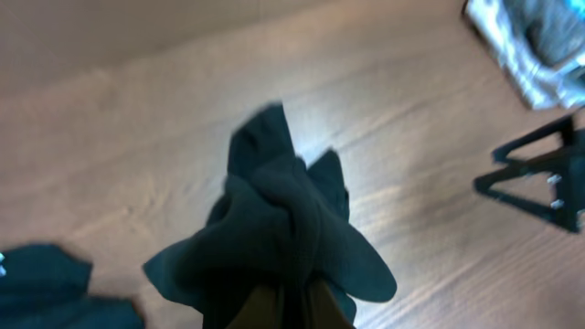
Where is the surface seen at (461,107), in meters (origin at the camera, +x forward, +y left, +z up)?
(0.545, -0.309, 0.107)

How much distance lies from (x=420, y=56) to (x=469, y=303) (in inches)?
17.38

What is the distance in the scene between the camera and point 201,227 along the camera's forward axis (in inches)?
18.43

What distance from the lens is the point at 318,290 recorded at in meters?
0.07

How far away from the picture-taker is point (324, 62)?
1.786 feet

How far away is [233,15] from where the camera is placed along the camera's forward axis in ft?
1.77

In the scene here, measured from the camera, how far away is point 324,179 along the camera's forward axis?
0.49 metres

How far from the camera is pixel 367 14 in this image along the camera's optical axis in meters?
0.57

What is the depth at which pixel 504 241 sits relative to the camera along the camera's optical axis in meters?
0.50

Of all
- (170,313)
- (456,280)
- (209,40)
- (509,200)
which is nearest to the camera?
(509,200)

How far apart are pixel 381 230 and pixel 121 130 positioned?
18.17 inches

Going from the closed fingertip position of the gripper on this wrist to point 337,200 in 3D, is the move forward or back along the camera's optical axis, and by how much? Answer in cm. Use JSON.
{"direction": "forward", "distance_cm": 38.6}

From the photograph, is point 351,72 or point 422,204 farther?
point 351,72

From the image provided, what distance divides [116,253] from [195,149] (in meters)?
0.20

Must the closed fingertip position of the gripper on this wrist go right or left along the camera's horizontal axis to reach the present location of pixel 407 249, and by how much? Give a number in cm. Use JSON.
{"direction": "right", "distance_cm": 18.6}

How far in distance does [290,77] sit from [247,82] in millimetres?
77

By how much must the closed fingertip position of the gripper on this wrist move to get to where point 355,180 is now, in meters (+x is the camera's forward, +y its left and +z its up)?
(0.406, -0.104, 0.008)

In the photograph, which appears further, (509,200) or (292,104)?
(292,104)

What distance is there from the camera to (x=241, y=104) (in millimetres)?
515

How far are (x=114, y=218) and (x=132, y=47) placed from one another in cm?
29.4

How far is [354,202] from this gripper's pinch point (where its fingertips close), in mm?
412

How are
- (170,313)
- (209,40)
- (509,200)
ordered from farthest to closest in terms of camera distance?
(209,40), (170,313), (509,200)

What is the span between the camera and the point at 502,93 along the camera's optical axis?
0.56 meters

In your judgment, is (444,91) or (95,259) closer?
(95,259)

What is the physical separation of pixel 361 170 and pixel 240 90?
0.825 ft

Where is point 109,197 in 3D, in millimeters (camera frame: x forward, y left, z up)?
(465, 292, -51)

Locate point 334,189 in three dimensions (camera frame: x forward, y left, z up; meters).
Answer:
(0.483, -0.065, -0.039)
